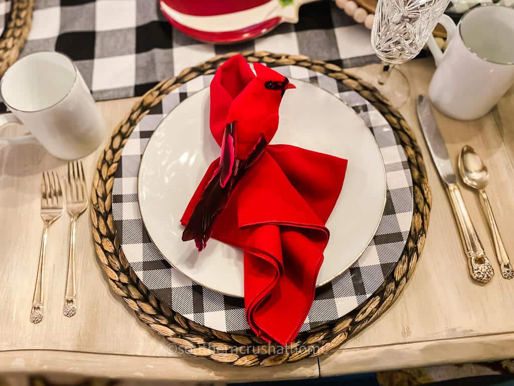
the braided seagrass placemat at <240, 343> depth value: 595 mm
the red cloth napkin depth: 577 mm
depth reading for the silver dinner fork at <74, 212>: 669 mm
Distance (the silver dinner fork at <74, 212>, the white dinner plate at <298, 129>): 279 mm
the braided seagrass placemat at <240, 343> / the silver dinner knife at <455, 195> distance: 297 mm
